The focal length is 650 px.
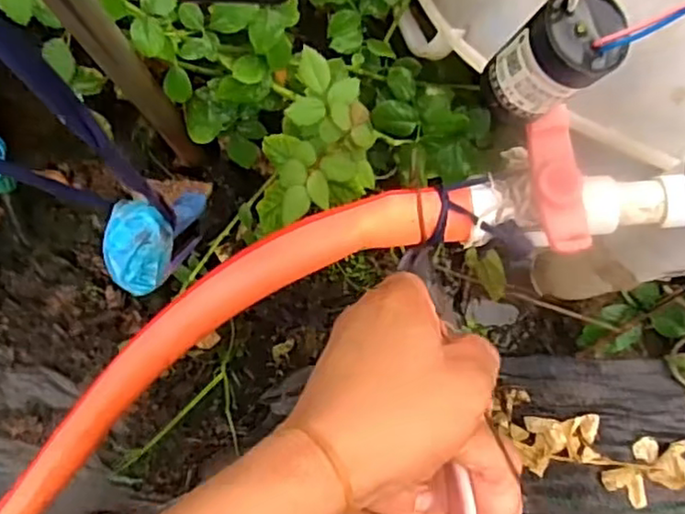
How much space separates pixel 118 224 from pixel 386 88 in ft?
1.131

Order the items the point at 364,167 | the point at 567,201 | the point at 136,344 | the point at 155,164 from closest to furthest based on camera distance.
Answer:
the point at 567,201, the point at 136,344, the point at 364,167, the point at 155,164

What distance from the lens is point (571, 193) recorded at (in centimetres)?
33.1

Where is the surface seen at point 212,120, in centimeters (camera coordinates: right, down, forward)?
(-10.7, -11.2, 53.8)

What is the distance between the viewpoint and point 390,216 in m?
0.371

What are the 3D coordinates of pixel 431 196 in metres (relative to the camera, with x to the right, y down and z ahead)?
(0.049, -0.034, 0.366)

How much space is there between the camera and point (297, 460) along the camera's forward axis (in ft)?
0.762

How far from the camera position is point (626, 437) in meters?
0.650

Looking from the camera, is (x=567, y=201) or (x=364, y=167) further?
(x=364, y=167)

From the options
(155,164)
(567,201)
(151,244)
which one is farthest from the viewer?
(155,164)

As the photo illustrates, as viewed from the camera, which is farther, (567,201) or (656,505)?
(656,505)

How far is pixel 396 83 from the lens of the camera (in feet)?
1.834

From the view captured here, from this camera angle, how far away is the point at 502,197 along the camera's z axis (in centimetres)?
36.1

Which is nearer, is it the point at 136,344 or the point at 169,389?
the point at 136,344

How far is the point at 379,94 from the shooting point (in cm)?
57.7

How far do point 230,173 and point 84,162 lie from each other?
150mm

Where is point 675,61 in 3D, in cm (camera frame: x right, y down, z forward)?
(22.9, -13.4, 45.1)

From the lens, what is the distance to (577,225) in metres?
0.327

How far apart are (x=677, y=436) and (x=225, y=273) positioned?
19.90 inches

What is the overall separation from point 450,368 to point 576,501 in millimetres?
469

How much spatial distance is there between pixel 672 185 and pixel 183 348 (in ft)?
1.020

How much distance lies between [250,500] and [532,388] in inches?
19.27

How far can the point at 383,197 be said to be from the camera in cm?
37.0
